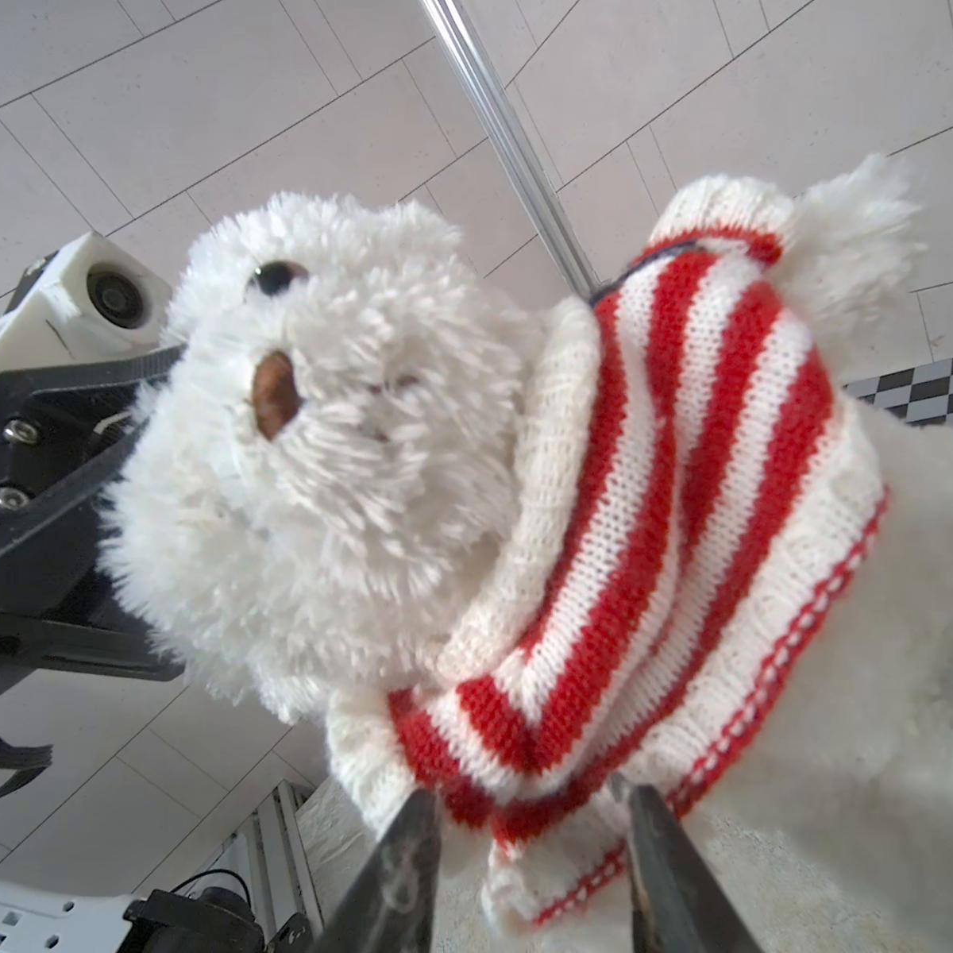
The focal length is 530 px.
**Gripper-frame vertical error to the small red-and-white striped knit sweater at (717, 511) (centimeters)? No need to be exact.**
Up by 4 centimeters

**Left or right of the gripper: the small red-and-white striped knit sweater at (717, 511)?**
Right

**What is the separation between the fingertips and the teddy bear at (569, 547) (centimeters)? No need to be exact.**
5 centimeters

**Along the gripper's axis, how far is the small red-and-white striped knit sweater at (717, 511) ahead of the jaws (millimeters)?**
26 millimeters

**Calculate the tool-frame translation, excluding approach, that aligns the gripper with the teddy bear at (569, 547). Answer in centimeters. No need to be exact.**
Right by 1 centimeter / up by 4 centimeters

